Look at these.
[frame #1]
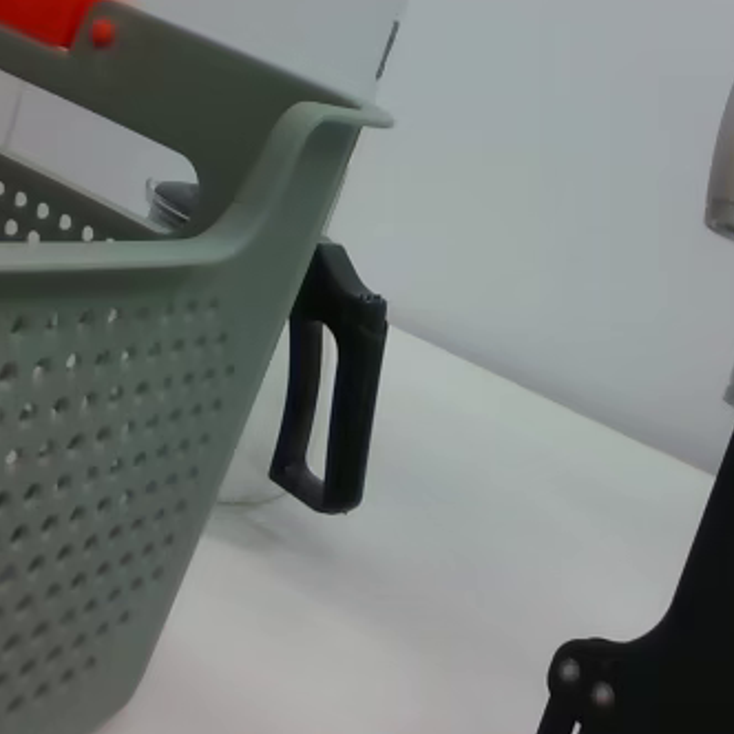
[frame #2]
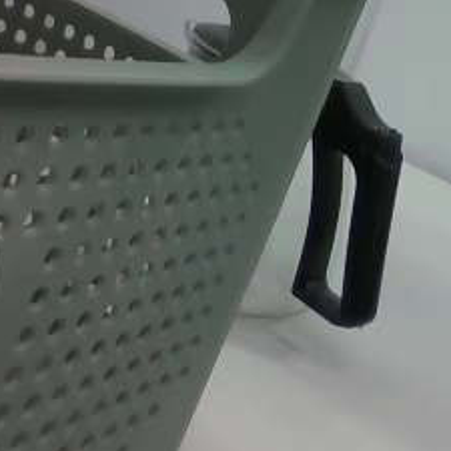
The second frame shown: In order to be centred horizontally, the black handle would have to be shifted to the left.
